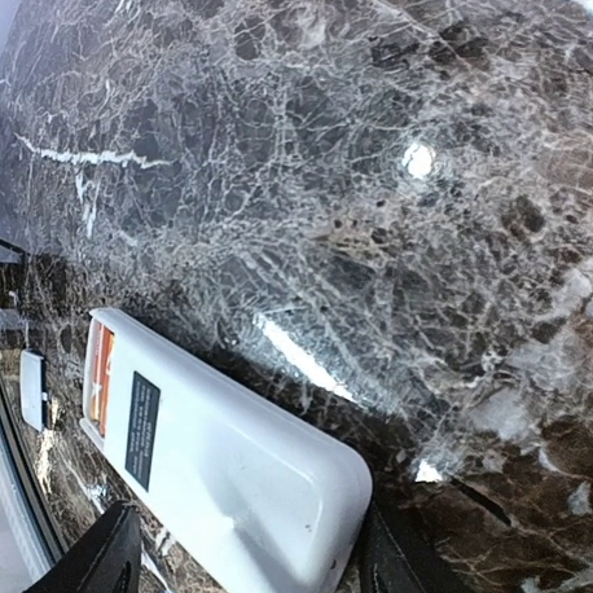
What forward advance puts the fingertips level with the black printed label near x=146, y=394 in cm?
4 centimetres
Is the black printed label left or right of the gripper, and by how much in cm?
3 centimetres to the left
